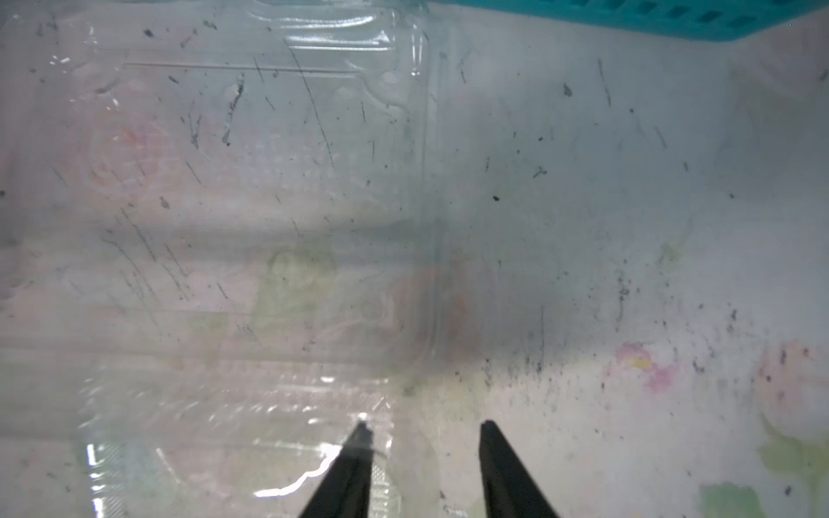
Question: To point my fingers straight at the teal basket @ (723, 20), up or down in my image?
Answer: up

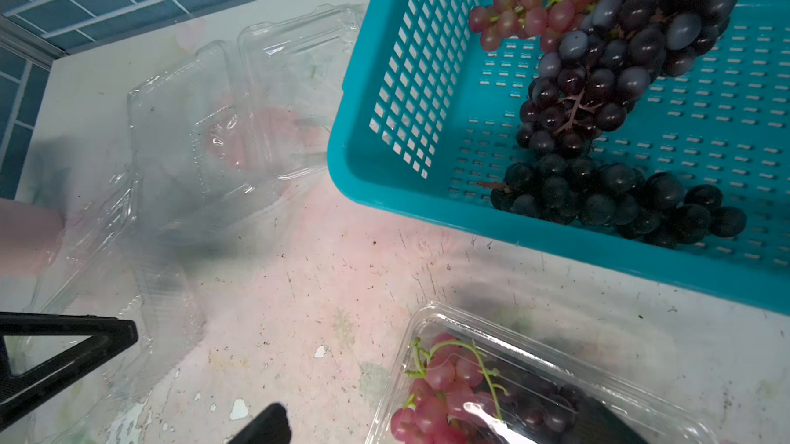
Question: To point my fingers straight at the teal basket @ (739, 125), up or down in my image?
Answer: up

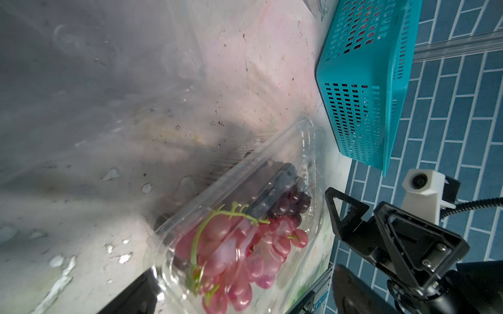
Question: To point my fingers straight at the teal basket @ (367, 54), up or down in my image?
Answer: up

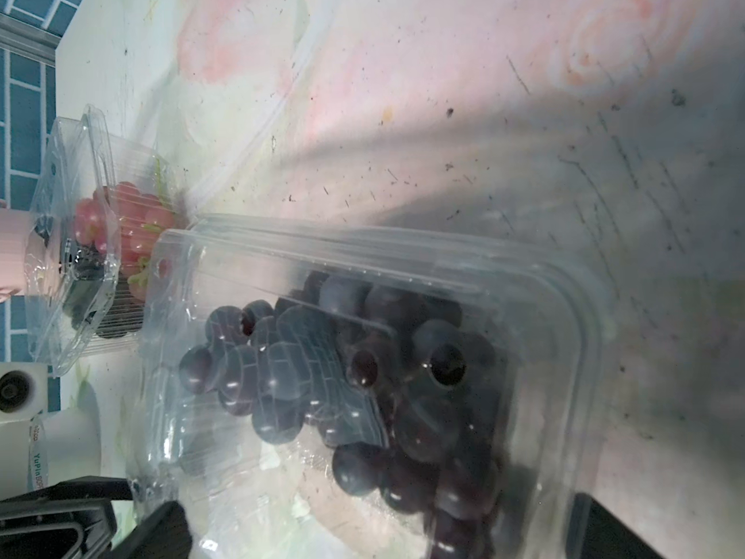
Question: To point my fingers straight at the red-grape container @ (103, 209), up or down in my image?
Answer: up

